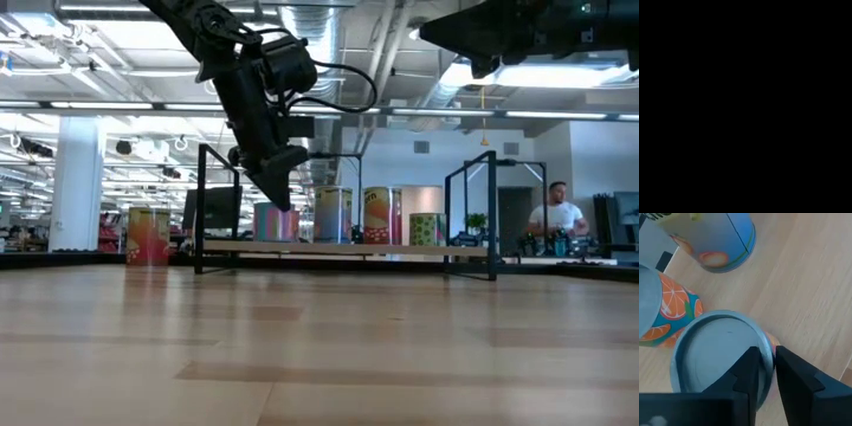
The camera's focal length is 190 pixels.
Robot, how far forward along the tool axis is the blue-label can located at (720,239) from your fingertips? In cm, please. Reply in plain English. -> Approximately 4.9 centimetres.
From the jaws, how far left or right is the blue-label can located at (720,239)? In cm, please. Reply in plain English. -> That's 3.0 centimetres to the left.
